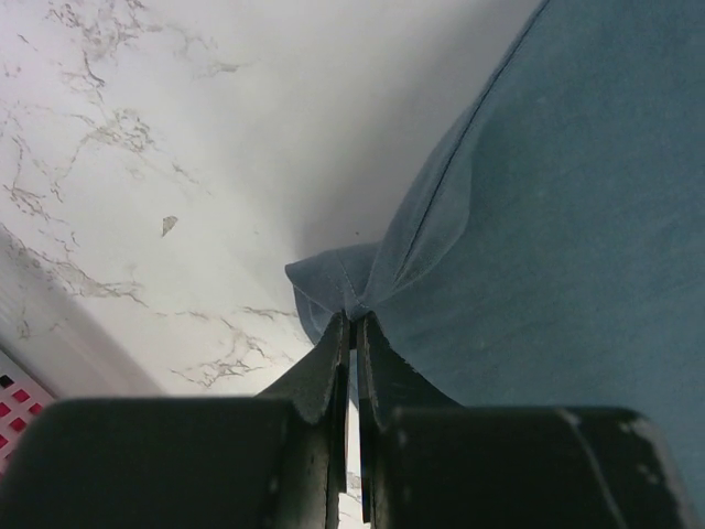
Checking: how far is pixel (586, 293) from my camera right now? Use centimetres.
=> 19.4 cm
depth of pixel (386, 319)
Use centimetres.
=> 20.4 cm
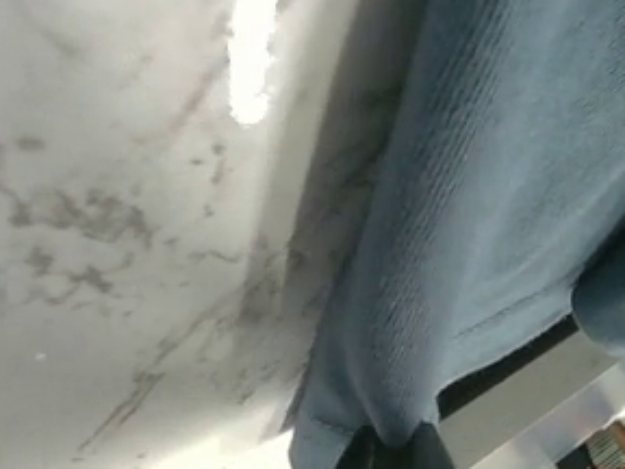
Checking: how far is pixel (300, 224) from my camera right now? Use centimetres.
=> 10.4 cm
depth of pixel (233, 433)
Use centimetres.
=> 15.0 cm
